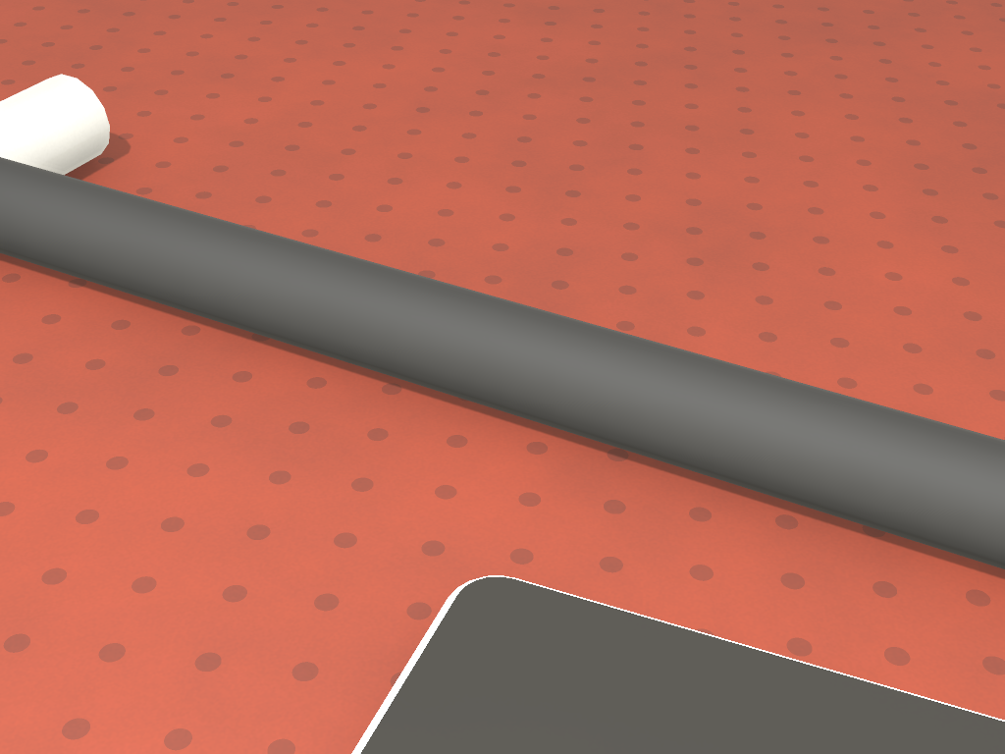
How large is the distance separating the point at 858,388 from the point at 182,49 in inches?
11.57

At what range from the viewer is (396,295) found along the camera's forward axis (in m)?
0.311

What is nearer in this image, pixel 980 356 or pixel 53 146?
pixel 980 356

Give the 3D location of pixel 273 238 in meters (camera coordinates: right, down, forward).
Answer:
(-0.056, -0.034, 0.330)

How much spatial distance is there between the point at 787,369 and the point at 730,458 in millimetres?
60

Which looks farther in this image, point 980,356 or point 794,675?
point 980,356

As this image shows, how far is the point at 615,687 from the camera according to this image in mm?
235

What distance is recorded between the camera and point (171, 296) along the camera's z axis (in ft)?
1.101

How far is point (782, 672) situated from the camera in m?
0.239

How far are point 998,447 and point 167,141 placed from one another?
27.9 cm

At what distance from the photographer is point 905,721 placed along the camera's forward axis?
231mm

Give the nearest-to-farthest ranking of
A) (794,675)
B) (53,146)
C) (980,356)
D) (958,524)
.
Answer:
(794,675) → (958,524) → (980,356) → (53,146)

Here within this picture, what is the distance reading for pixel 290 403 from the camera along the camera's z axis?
31.6cm

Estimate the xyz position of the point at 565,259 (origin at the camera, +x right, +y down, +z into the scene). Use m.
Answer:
(0.018, -0.033, 0.376)

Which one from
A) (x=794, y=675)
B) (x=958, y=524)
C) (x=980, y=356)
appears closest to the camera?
(x=794, y=675)

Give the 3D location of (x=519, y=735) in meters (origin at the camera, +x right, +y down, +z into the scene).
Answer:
(0.003, 0.060, 0.226)

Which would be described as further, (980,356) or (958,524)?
(980,356)

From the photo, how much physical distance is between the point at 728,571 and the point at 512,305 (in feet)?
0.257

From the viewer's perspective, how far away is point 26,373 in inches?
12.75

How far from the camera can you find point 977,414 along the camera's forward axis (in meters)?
0.319

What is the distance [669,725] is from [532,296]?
0.508 feet

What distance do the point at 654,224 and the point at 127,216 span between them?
15.0 cm

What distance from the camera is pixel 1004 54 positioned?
515mm
